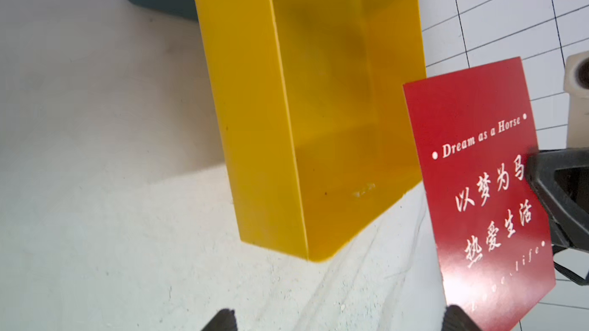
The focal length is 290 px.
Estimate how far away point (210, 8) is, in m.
0.142
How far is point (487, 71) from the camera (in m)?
0.148
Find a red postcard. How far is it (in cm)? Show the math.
Position in the image: (470, 107)
Endpoints: (462, 70), (513, 326)
Span in the image = sqrt((513 - 462)^2 + (326 - 70)^2) = 261 px
Physical span ≈ 13.4 cm
Distance = focal length * physical span / span in the image = 290 * 13.4 / 261 = 14.9 cm
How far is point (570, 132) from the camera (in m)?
0.231
